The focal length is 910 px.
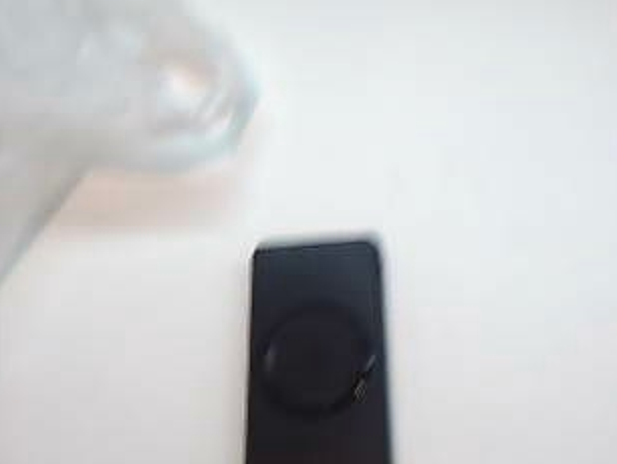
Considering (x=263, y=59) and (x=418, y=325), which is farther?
(x=263, y=59)

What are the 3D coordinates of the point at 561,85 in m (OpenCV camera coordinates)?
(0.146, -0.085, 0.523)

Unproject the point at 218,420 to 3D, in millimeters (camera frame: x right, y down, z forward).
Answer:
(-45, 95, 471)

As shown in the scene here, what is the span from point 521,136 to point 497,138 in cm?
1.3

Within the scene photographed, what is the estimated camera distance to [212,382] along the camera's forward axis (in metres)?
0.481

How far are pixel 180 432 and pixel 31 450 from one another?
0.079m

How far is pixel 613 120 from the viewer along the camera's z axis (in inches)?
19.92

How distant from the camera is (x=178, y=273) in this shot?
0.515 m

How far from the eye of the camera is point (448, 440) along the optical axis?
1.458 ft

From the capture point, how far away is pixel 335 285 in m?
0.474

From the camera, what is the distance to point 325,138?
1.763 feet

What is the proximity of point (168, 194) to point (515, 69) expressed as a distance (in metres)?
0.218

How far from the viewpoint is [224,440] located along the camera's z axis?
46.6 centimetres

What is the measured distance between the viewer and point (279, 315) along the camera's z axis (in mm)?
473

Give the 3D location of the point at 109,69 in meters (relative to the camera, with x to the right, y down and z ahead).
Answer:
(-0.109, -0.089, 0.501)

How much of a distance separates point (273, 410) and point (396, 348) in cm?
7.0

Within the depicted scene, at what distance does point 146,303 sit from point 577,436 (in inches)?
9.24

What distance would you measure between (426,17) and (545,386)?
0.244 meters

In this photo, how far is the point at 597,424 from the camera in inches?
17.08
